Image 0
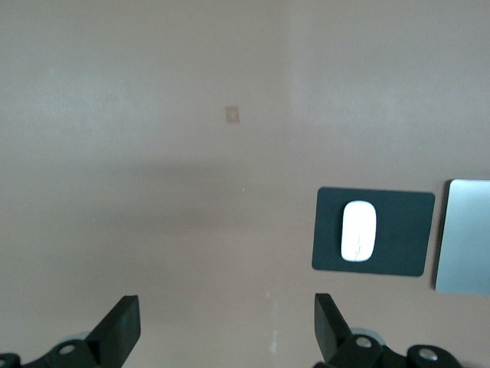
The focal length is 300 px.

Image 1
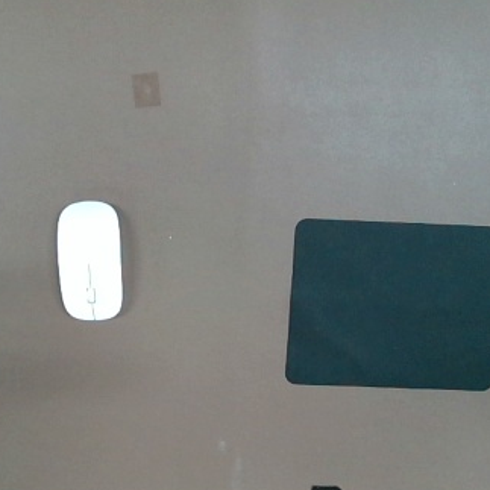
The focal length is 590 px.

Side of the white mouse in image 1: left.
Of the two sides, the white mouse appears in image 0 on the right.
